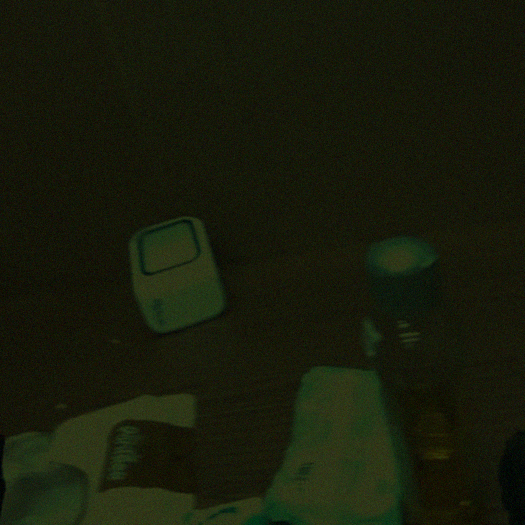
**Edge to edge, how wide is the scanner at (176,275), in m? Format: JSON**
{"estimate_m": 0.093}

